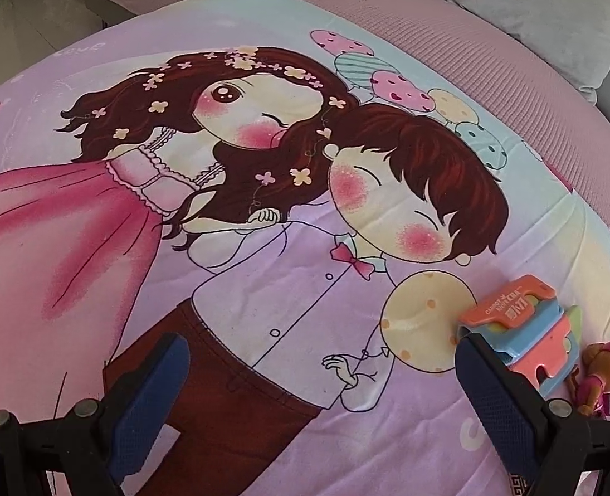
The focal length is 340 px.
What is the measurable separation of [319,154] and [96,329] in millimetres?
162

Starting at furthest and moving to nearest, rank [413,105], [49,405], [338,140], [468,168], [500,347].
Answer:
[413,105] > [468,168] > [338,140] > [500,347] > [49,405]

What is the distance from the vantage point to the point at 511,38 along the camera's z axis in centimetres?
51.9

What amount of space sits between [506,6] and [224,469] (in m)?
0.845

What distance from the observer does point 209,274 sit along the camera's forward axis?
16.2cm

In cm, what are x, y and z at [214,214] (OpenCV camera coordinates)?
(-4.9, -1.8, 17.9)

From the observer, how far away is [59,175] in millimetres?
165

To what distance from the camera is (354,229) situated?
0.643 feet

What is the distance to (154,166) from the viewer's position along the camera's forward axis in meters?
0.186

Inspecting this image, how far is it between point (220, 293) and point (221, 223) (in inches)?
1.54

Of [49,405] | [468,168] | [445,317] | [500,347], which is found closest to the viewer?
[49,405]

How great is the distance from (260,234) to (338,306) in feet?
0.182

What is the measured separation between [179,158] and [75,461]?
6.90 inches

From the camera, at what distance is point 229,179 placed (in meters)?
0.191

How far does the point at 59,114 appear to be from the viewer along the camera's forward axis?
183mm

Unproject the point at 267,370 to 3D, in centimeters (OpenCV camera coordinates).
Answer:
(-1.7, 5.5, 14.7)

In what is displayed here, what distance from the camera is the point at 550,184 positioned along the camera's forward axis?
0.894ft

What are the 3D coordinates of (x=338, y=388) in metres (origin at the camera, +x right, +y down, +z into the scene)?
(0.015, 0.065, 0.150)

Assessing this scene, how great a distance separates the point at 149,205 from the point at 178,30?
199mm

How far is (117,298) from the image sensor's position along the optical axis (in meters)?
0.143

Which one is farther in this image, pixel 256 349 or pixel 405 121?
pixel 405 121

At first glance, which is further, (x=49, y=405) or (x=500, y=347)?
(x=500, y=347)

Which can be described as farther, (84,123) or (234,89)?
(234,89)
